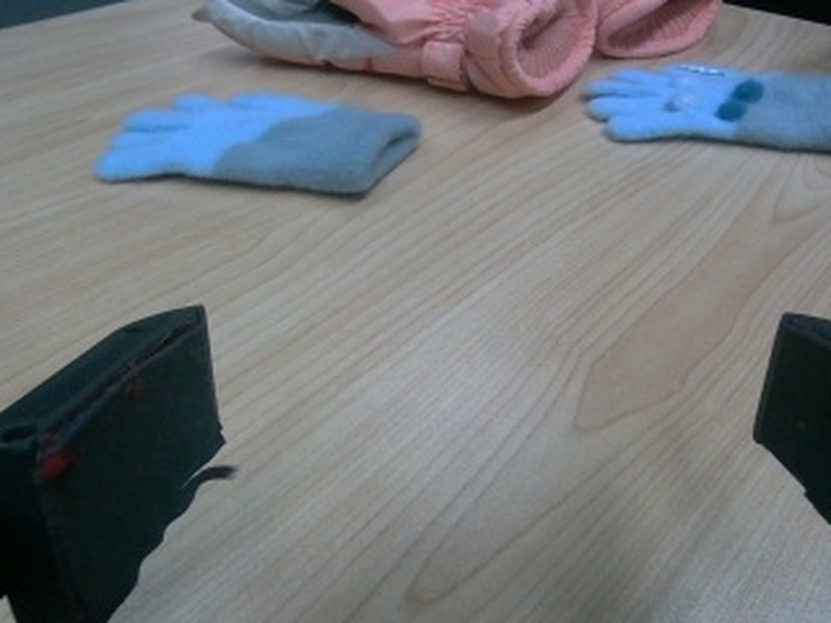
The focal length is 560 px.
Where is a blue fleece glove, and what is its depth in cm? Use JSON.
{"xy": [266, 138], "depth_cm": 23.6}
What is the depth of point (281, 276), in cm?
18.9
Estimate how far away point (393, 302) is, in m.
0.178
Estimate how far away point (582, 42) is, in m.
0.298
